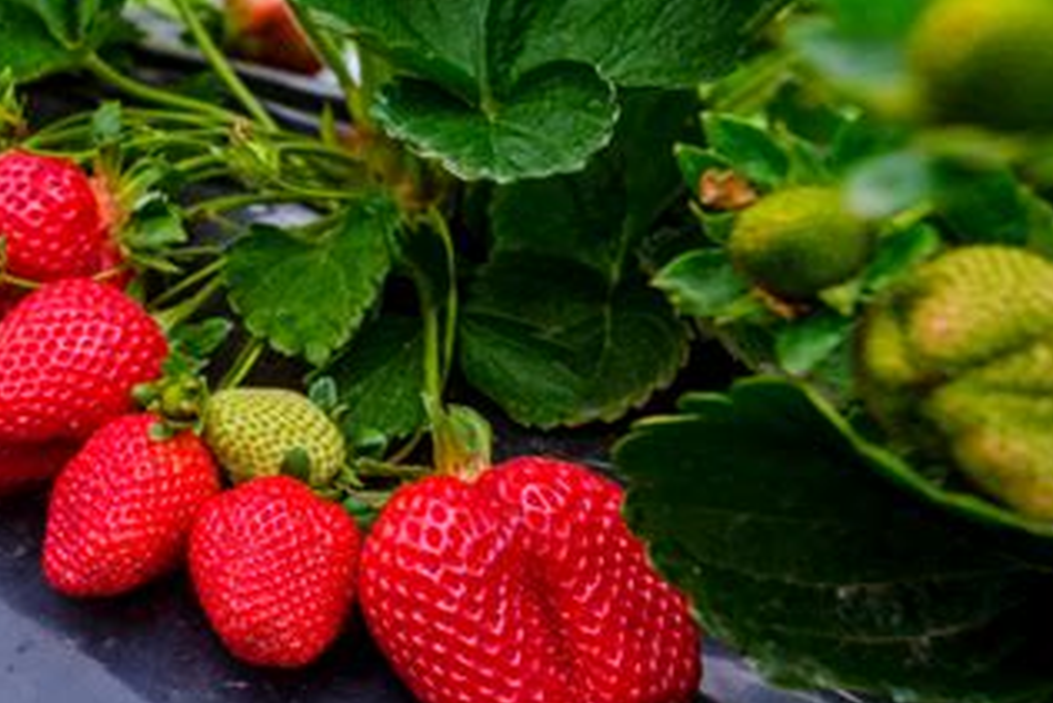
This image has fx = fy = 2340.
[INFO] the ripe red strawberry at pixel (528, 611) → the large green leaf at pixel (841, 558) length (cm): 6.5
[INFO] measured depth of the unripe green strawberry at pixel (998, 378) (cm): 30.7
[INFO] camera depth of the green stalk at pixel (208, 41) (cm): 55.8
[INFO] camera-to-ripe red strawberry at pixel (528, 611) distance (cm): 39.2
